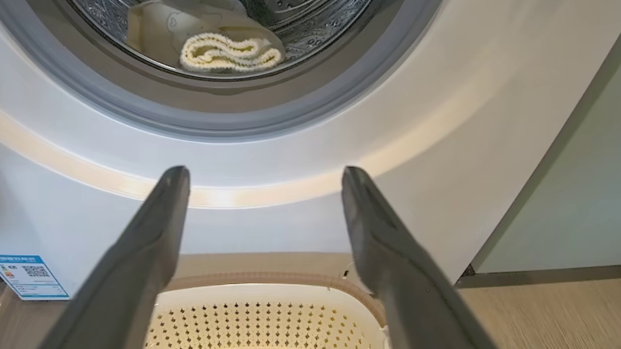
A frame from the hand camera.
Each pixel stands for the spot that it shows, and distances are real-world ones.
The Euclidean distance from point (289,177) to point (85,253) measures 258 mm.
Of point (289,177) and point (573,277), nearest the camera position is point (289,177).
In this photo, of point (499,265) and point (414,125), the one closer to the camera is point (414,125).
